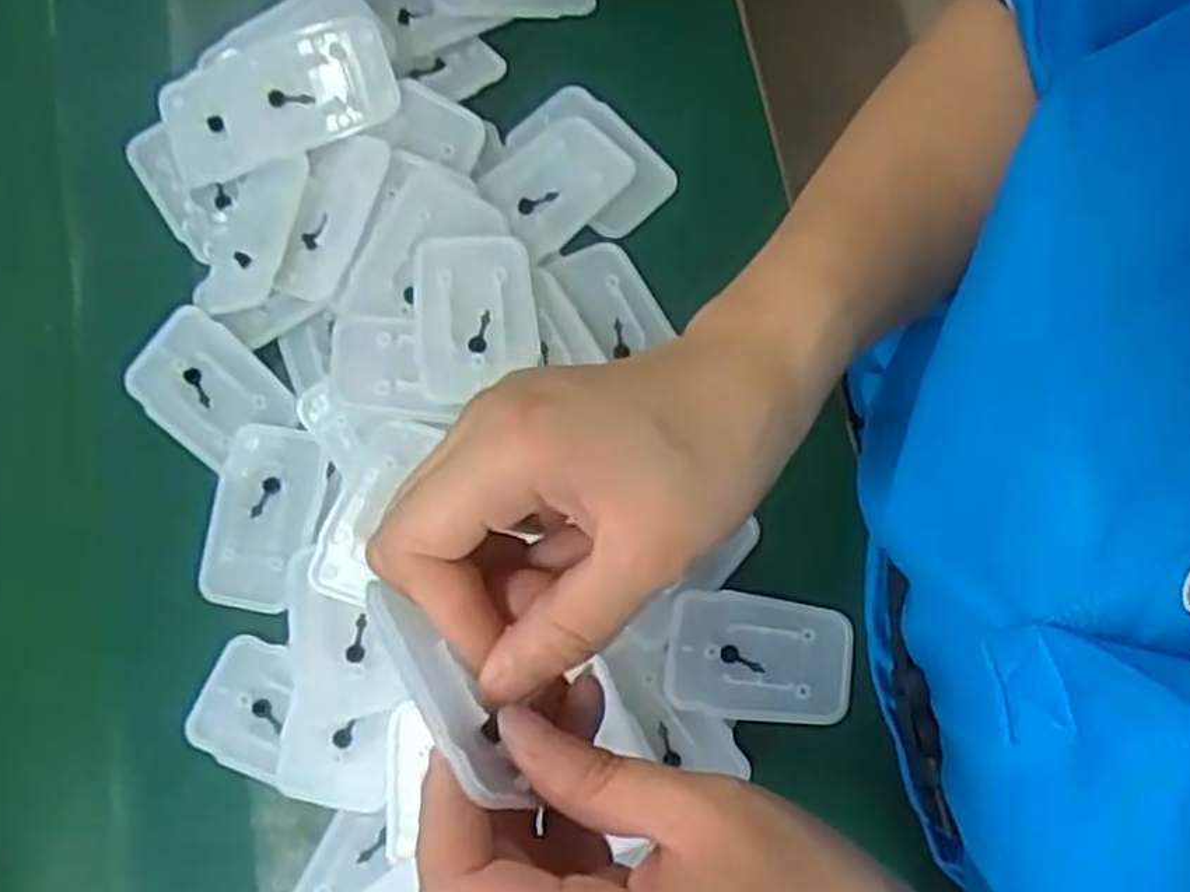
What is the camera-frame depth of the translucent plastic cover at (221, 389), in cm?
39.4
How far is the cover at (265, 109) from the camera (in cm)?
40.7
